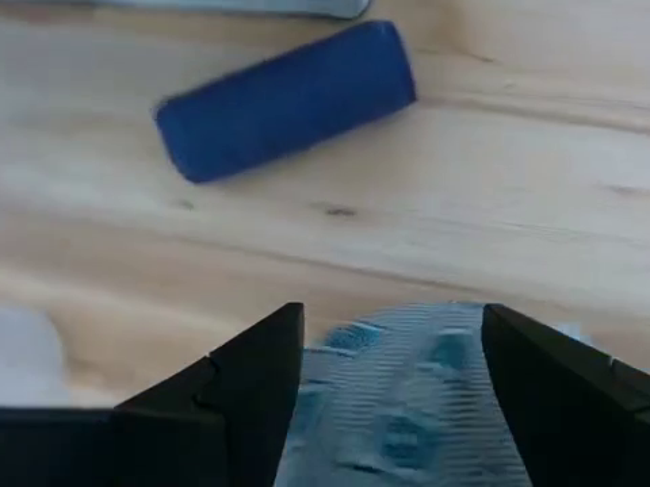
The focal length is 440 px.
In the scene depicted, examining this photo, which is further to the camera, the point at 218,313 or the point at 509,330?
the point at 218,313

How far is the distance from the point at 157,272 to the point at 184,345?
0.124ft

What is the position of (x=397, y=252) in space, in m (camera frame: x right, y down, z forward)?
(0.033, 0.004, 0.195)

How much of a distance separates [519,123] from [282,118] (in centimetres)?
10.4

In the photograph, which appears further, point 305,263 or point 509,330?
point 305,263

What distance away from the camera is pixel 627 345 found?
0.17 metres

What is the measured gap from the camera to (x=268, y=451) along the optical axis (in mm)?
79

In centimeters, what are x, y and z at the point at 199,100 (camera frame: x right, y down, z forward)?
(-5.1, -5.8, 18.3)

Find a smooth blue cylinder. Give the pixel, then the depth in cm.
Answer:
(287, 99), 17.9 cm

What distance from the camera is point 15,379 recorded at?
228 mm

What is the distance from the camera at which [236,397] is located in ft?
0.20

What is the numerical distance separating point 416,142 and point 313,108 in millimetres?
50

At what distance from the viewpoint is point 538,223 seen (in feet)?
0.60

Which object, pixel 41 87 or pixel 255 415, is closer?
pixel 255 415

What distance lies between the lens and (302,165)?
0.683 feet

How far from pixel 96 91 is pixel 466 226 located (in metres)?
0.20

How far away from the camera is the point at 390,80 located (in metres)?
0.18

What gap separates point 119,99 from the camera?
0.758 feet
